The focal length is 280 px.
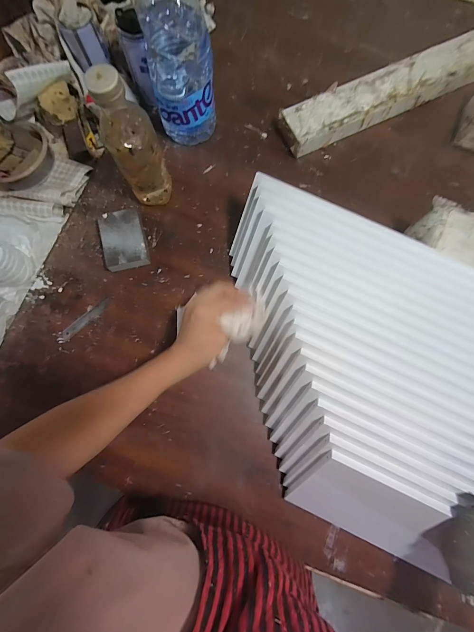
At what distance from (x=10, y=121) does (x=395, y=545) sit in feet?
3.19

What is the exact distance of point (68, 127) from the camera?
0.55 metres

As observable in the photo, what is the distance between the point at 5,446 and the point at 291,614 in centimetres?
30.8

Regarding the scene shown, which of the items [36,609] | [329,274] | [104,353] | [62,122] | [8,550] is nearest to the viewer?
[36,609]

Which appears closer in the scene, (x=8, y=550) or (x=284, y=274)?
(x=8, y=550)

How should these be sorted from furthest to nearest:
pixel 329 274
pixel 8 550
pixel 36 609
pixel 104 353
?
pixel 104 353
pixel 329 274
pixel 8 550
pixel 36 609

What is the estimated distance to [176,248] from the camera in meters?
0.50

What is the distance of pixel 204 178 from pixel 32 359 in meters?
0.45

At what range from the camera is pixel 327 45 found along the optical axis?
1.985 feet

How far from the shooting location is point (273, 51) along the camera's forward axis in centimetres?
59.5

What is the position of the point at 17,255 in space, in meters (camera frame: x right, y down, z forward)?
(-0.374, -0.103, 0.471)

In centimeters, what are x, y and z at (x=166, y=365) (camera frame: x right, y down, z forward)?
(-8.9, 6.2, 35.0)

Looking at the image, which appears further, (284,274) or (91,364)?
(91,364)

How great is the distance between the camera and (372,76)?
1.765 ft

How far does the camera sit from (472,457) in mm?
352

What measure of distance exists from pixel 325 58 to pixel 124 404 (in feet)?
2.58

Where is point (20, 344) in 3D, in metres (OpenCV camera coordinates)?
(-0.376, 0.050, 0.479)

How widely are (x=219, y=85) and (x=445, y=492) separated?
0.79 meters

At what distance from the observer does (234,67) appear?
583 mm

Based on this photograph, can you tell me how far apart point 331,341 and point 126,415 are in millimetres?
278

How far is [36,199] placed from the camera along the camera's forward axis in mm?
519

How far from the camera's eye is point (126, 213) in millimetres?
486

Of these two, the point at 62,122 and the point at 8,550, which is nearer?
the point at 8,550
